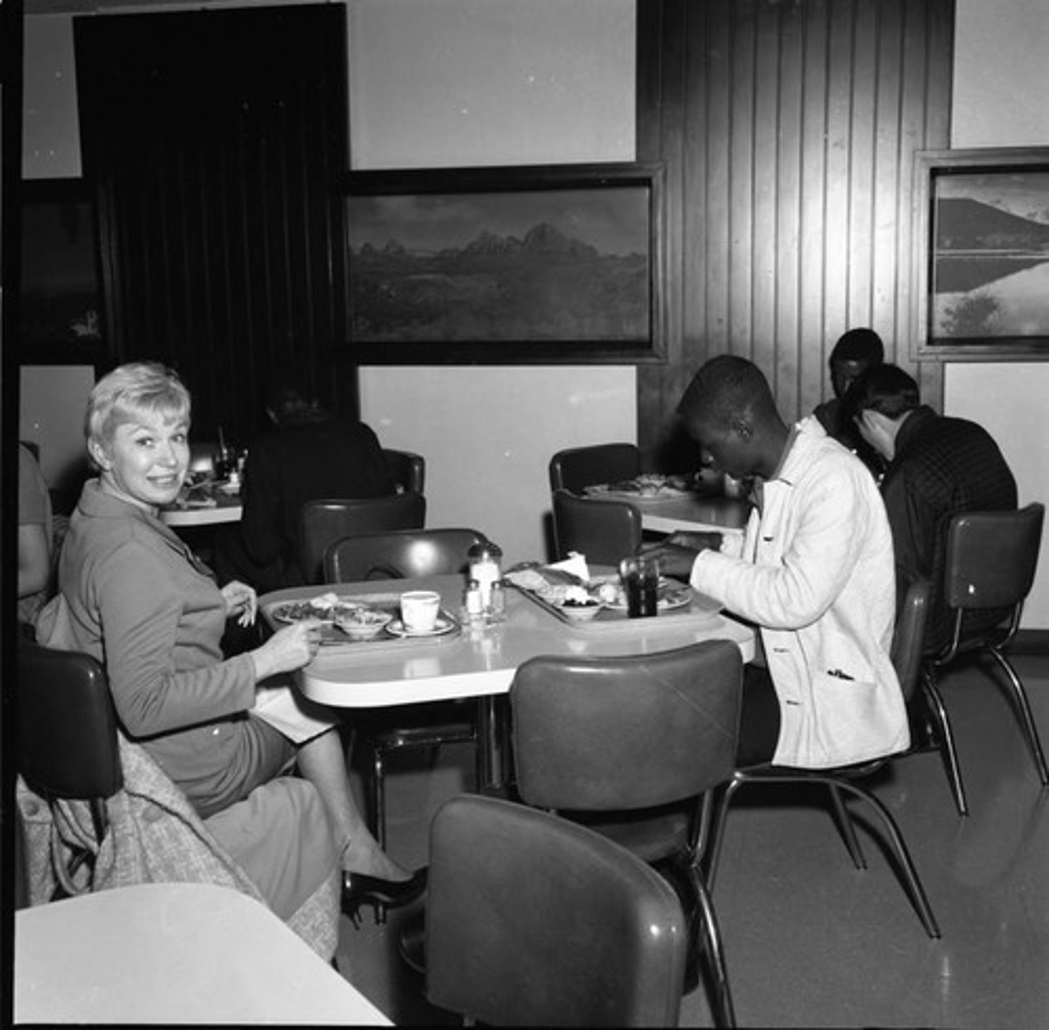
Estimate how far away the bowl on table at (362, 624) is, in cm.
262.9
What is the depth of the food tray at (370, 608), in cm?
257.6
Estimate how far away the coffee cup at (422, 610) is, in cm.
261.3
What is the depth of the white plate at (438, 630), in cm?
263.0
